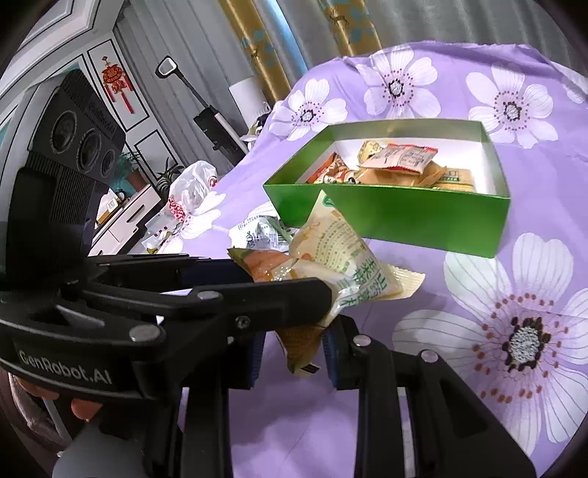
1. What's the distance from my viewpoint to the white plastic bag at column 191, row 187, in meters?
It's roughly 0.800 m from the lens.
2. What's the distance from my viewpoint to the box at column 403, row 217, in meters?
It's roughly 0.191 m from the lens.
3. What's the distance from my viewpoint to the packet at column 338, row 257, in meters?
It's roughly 0.097 m from the lens.
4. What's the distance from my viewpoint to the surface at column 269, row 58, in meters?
It's roughly 0.930 m from the lens.
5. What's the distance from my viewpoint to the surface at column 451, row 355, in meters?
It's roughly 0.120 m from the lens.
